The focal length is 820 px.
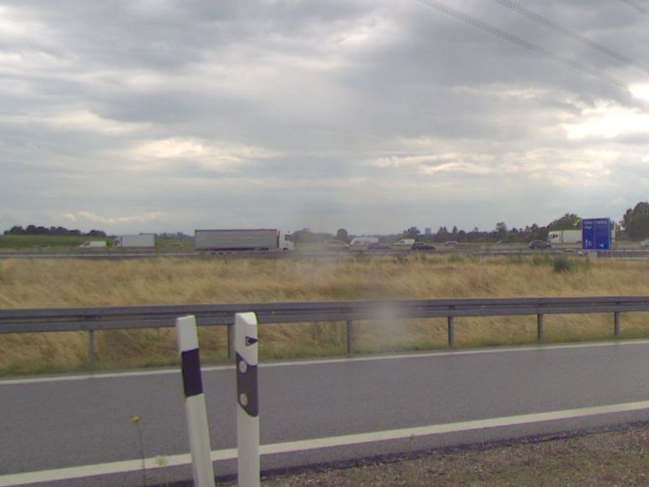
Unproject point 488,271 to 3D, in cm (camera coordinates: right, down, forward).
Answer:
(873, 146, 4269)

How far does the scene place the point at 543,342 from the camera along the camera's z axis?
1350cm

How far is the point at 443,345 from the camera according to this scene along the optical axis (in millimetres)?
12835

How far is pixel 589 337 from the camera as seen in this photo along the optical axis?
13.9 meters

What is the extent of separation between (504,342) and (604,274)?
30.7 metres

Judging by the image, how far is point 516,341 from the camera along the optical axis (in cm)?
1349

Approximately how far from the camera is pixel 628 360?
35.3 ft

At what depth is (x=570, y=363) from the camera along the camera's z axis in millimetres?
10506

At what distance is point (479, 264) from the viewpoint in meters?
48.8

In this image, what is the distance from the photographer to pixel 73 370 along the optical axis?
1055 cm

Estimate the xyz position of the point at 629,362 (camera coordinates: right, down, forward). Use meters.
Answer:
(4.13, 1.55, 10.75)

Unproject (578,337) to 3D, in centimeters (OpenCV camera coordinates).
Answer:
(449, 158, 1409)

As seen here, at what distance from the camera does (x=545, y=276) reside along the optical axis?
39.9 metres

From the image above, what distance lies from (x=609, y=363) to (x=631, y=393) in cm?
243
